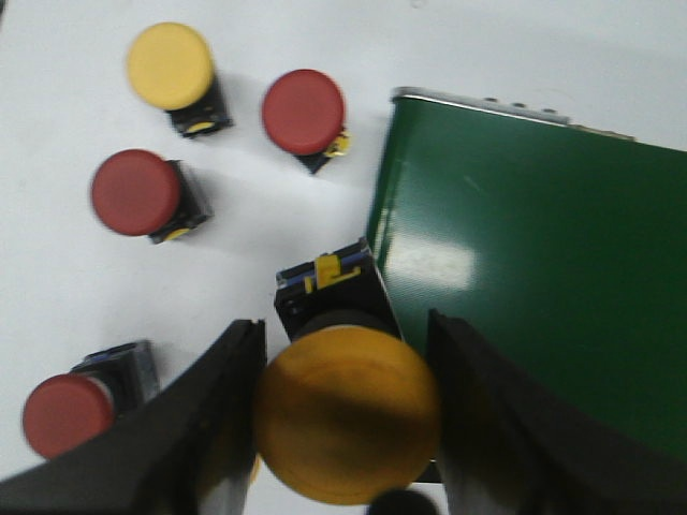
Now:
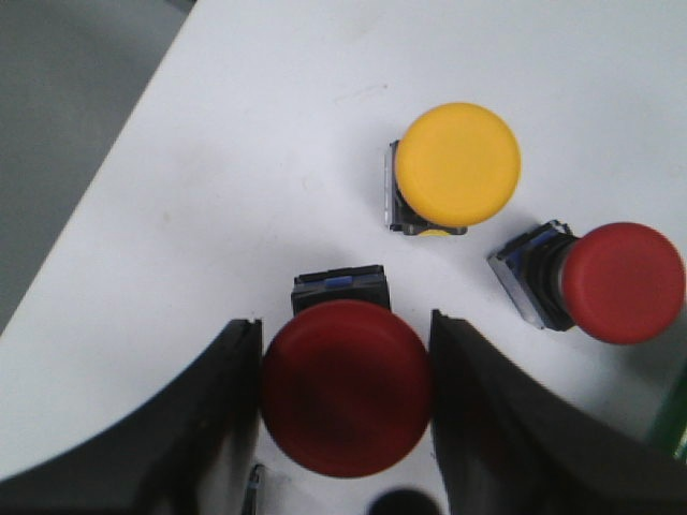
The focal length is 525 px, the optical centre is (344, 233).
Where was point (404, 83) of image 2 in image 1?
hidden
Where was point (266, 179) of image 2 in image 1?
[89, 131]
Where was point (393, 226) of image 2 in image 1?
[182, 134]
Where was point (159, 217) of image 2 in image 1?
[19, 182]
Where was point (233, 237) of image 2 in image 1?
[78, 181]
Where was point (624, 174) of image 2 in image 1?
[350, 48]
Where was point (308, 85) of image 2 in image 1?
[97, 52]
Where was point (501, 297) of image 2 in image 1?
[290, 164]
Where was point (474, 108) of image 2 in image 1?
[164, 25]
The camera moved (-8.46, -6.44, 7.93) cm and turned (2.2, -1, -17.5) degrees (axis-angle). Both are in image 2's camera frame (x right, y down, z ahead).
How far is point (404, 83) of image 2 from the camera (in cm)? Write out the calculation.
In image 1: hidden, so can't triangulate
Depth by eye ≈ 23.4 cm
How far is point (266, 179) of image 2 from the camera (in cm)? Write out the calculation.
In image 1: (89, 131)
Lens distortion: small
Corrected for the turn = (89, 131) rotated by (-2.2, 1, 17.5) degrees = (141, 83)
Parallax in x = 141 - 266 = -125 px
Pixels from centre = 141 - 344 = -203 px
Depth = (focal length * move right - pixels from centre * move ahead) / parallax = (525 * (-8.46) - (-203) * 7.93) / (-125) = (-4441.5 - (-1609.79)) / (-125) = -2831.71 / (-125) = 22.7 cm
